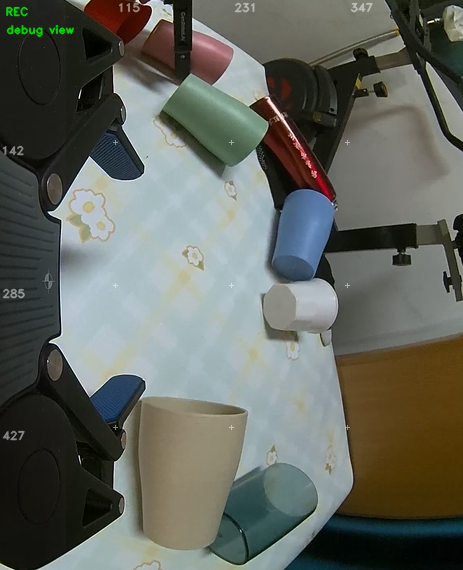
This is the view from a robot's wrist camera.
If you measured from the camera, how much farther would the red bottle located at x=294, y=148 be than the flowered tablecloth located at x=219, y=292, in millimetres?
Around 101 millimeters

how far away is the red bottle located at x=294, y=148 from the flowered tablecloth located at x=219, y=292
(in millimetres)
Around 243 millimeters

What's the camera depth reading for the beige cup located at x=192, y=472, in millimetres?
Around 150 millimeters

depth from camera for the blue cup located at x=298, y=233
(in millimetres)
Around 340 millimeters

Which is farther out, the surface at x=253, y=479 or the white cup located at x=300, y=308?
The white cup located at x=300, y=308

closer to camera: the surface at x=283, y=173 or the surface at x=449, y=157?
The surface at x=283, y=173

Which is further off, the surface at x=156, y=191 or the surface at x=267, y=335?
The surface at x=267, y=335

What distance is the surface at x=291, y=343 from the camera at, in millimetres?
Around 352 millimeters

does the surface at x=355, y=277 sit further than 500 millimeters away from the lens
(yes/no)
Yes

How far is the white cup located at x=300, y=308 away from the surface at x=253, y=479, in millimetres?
Around 170 millimeters

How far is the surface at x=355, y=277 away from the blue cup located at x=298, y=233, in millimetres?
Around 786 millimeters

